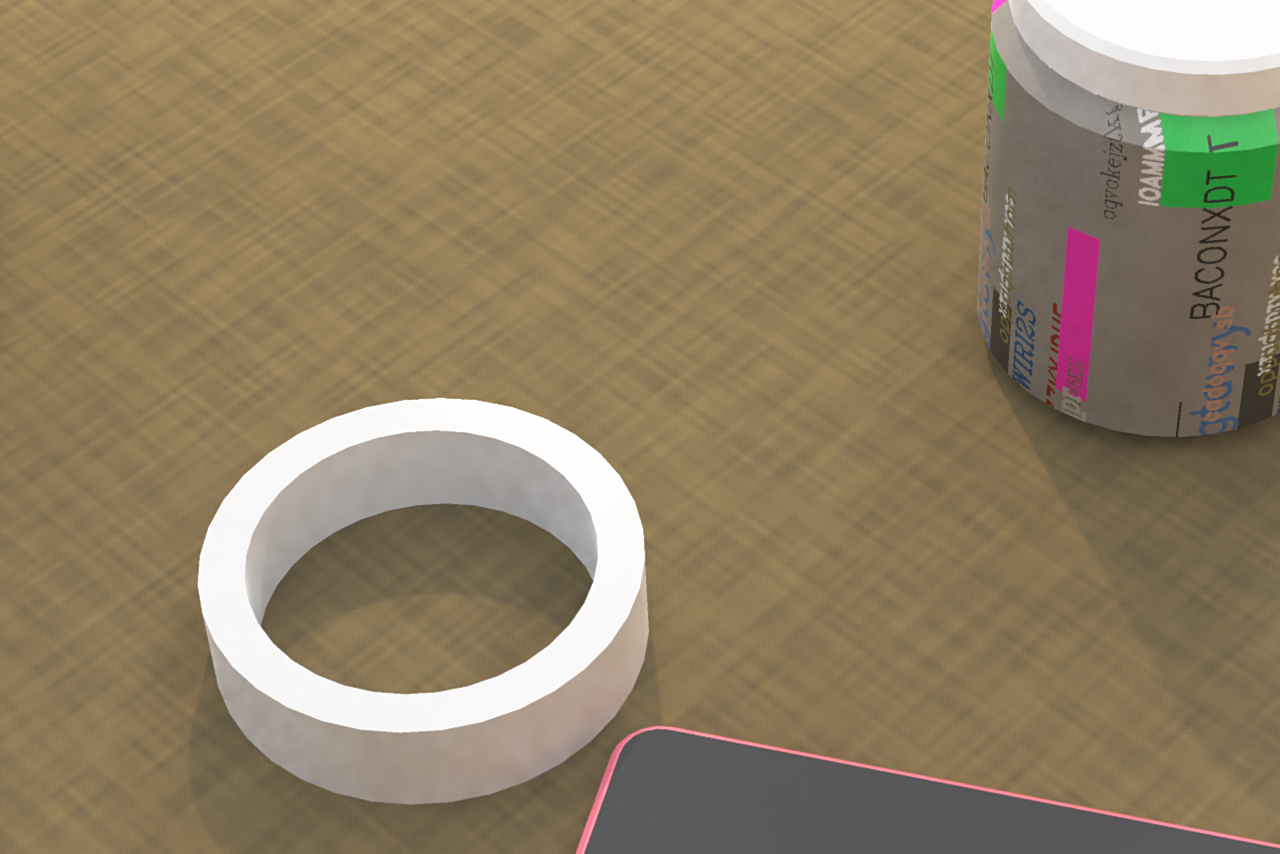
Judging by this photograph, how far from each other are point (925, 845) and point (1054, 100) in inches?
6.27

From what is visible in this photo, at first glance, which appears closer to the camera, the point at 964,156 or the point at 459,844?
the point at 459,844

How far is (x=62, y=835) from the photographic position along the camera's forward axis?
65.3cm

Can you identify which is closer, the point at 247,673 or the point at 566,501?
the point at 247,673

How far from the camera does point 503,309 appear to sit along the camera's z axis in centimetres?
75.9

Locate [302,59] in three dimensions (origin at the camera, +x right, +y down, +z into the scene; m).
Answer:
(-0.089, -0.097, 0.830)

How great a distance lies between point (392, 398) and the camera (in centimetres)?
73.9

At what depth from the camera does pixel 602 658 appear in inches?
25.69

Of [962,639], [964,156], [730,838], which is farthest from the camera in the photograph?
[964,156]

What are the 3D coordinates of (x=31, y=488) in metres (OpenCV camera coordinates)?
(-0.141, 0.014, 0.723)

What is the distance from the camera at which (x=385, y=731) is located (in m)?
0.638

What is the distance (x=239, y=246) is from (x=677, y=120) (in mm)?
118

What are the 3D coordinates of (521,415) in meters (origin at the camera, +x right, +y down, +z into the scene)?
(-0.026, -0.003, 0.700)

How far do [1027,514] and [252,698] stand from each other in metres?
0.180

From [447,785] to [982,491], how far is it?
0.476 ft

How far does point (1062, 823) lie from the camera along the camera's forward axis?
63.5 cm

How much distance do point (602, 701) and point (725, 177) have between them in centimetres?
17.9

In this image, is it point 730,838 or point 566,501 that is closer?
point 730,838

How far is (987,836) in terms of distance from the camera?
0.633m

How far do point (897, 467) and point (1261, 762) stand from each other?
0.113 metres

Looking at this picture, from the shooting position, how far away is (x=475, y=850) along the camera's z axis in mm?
646

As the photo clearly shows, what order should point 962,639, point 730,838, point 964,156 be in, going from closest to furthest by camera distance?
1. point 730,838
2. point 962,639
3. point 964,156

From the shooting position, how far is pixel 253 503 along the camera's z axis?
684 millimetres
